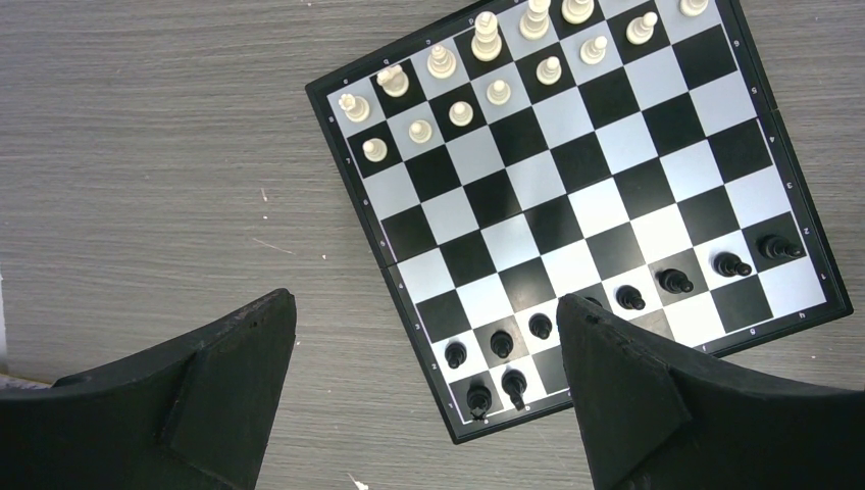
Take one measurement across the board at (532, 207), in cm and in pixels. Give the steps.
Real span: about 27.9 cm
Opposite edges: (380, 264), (779, 115)
Apparent span = sqrt((779 - 380)^2 + (264 - 115)^2) = 426 px
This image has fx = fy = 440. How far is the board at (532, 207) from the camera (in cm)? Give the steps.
Distance = focal length * real span / apparent span = 440 * 27.9 / 426 = 28.8 cm
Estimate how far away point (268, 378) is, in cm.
12.4
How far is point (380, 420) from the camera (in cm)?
34.7
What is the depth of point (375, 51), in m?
0.305
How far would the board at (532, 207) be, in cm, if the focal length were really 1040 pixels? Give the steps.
Distance = focal length * real span / apparent span = 1040 * 27.9 / 426 = 68.1 cm
